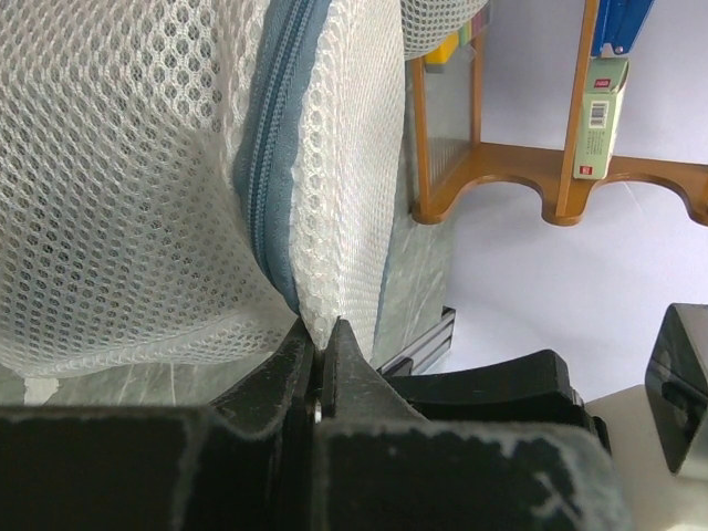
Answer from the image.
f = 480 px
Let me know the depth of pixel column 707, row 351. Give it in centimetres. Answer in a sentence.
The distance from the camera to pixel column 707, row 351 is 14.0 centimetres.
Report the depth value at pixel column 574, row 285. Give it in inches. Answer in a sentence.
In this image, the depth of pixel column 574, row 285 is roughly 28.0 inches.
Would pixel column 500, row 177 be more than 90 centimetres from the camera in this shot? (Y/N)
N
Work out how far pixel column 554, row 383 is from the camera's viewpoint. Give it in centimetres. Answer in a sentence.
The range from the camera to pixel column 554, row 383 is 17.2 centimetres.
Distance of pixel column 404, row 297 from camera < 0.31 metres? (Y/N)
N
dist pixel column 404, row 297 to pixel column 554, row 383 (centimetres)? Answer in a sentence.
As the crow flies, pixel column 404, row 297 to pixel column 554, row 383 is 42.1 centimetres.
